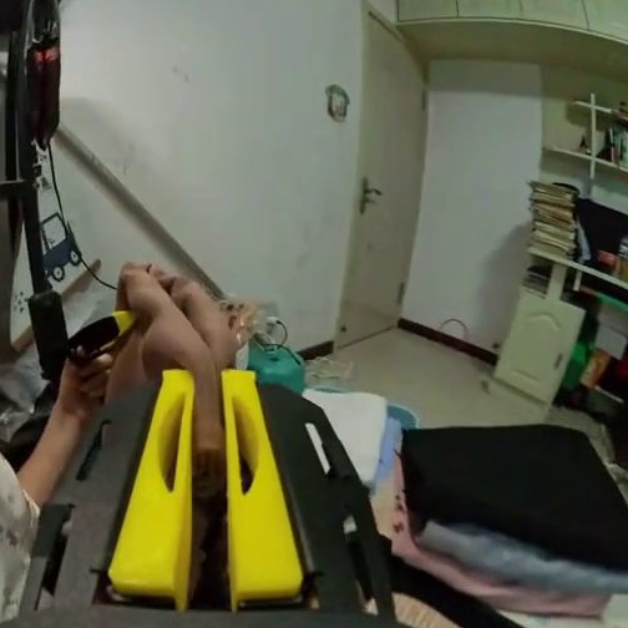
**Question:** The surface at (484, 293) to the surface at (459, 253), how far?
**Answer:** 47 centimeters.

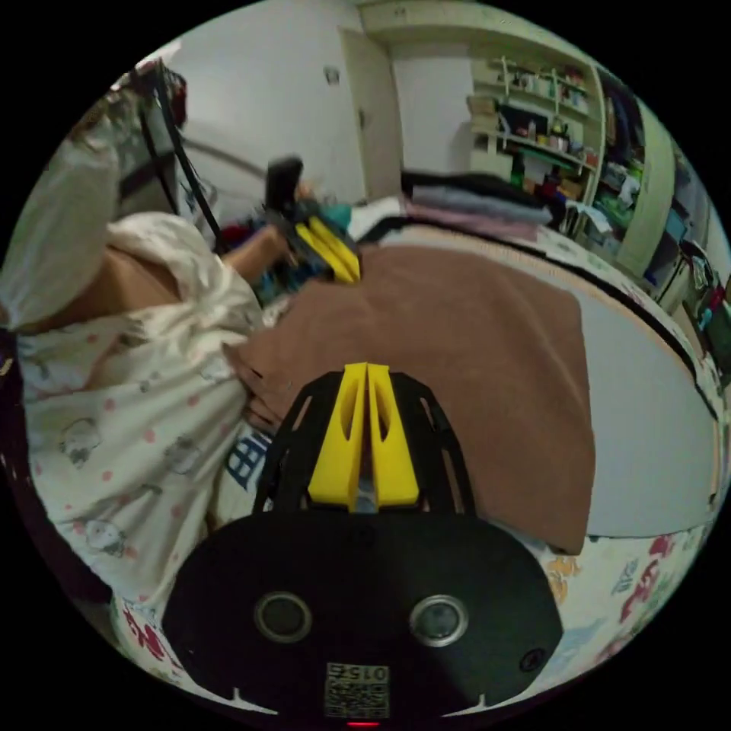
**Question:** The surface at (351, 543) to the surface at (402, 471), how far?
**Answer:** 3 centimeters.

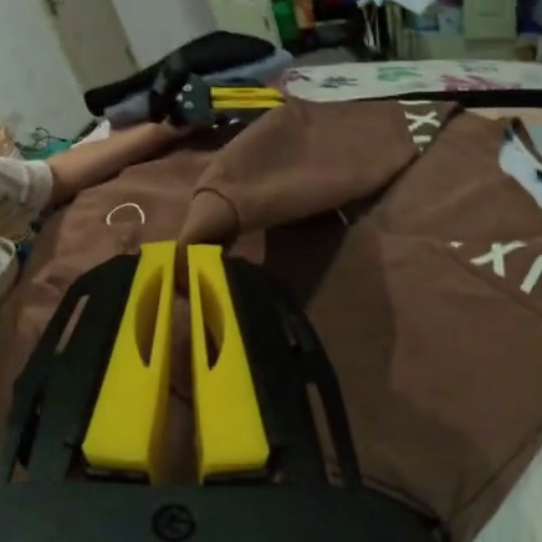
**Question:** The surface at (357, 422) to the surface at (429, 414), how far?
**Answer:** 7 centimeters.

